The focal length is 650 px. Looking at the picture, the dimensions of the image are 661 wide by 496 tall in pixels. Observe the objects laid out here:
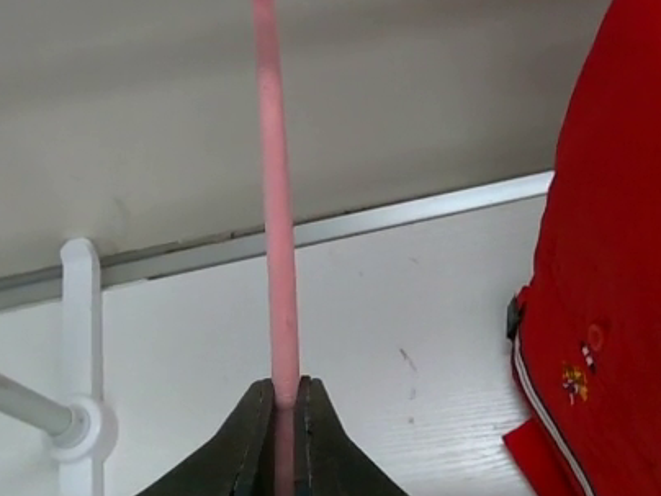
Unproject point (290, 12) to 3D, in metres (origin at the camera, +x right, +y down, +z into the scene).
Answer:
(-0.026, -0.153, 0.437)

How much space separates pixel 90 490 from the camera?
49.3cm

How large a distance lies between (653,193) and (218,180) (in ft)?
1.237

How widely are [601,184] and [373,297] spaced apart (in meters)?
0.257

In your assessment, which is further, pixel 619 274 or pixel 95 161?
pixel 95 161

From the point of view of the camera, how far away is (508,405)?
473 mm

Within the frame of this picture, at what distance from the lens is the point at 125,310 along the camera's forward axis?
0.594 meters

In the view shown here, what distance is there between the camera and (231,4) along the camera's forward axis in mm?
426

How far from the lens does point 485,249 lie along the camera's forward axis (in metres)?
0.540

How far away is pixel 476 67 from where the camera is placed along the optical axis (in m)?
0.494

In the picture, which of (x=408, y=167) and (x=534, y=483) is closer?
(x=534, y=483)

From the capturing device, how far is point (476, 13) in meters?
0.454

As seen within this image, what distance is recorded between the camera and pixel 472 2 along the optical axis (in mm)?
446

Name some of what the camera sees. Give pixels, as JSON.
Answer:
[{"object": "thin pink rod", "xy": [272, 157]}]

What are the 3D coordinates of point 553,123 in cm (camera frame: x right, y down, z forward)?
(18.4, -10.2, 55.0)

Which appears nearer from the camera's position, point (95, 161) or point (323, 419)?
point (323, 419)

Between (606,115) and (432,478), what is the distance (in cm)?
28.0

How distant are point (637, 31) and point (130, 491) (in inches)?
18.38
